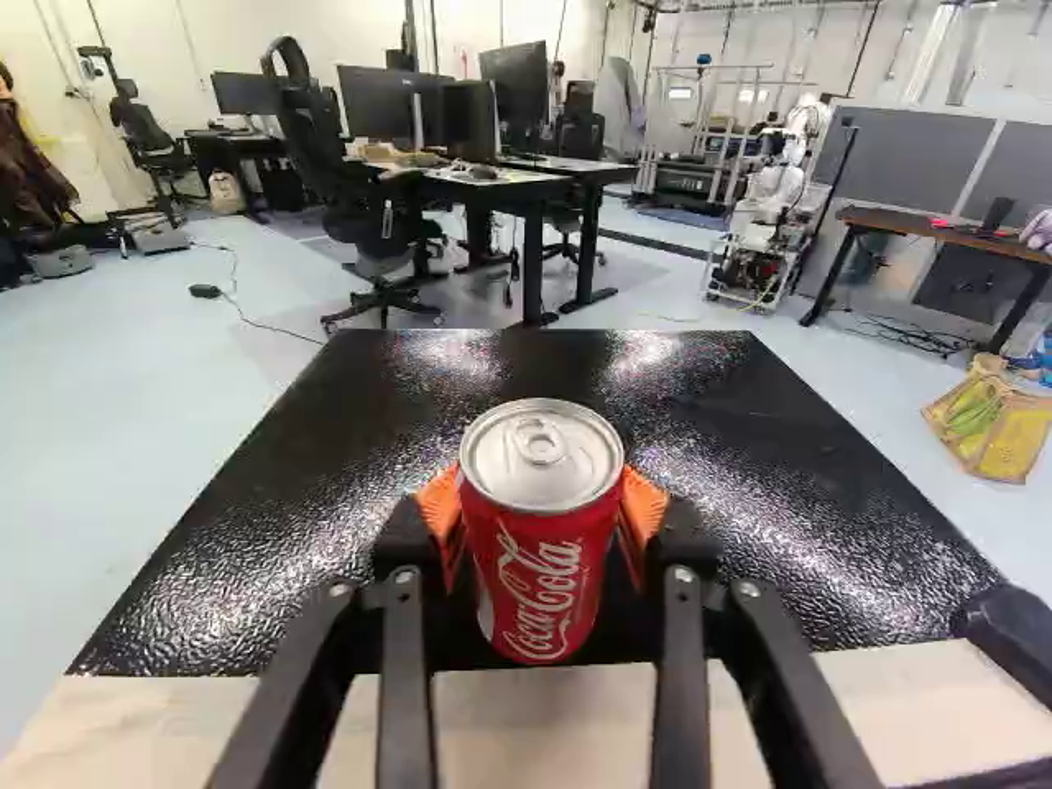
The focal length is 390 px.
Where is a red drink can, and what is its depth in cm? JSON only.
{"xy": [543, 461], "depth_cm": 12.5}
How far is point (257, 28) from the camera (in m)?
3.860
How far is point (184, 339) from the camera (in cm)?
200.2
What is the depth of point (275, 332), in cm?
209.0
